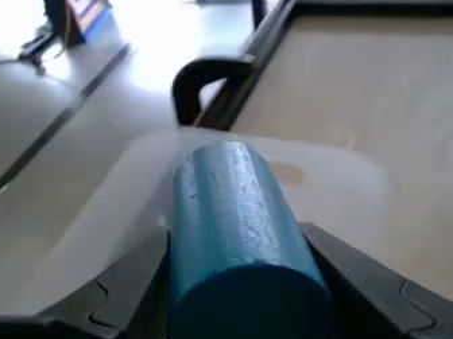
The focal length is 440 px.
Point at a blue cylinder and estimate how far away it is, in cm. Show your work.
Location: (248, 316)
Edges: (171, 267), (316, 267)
Apparent size = 316 - 171 = 145 px
Real size: about 2.6 cm
Distance from the camera = focal length * real size / apparent size = 440 * 2.6 / 145 = 7.9 cm
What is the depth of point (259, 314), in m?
0.07
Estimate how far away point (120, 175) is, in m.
0.25
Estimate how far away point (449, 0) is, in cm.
43.1
